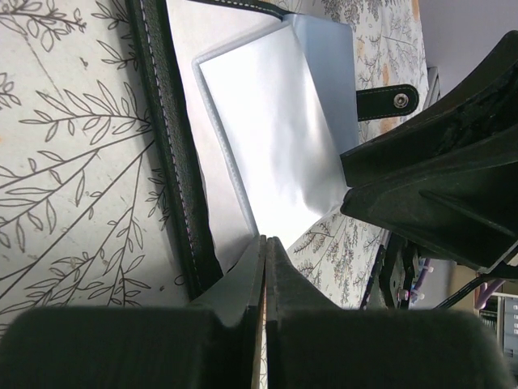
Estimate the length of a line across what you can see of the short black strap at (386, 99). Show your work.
Real size ≈ 2.0 cm
Edges: (385, 87), (389, 117)
Size in pixels = √((389 − 385)² + (117 − 87)²) = 30 px
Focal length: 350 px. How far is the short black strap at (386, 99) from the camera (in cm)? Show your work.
Distance = focal length × real size / size in pixels = 350 × 2.0 / 30 = 23.3 cm
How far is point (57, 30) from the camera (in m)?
0.086
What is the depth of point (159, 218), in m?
0.112
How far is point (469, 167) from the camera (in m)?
0.139
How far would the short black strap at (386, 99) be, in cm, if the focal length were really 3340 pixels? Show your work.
Distance = focal length × real size / size in pixels = 3340 × 2.0 / 30 = 222.7 cm
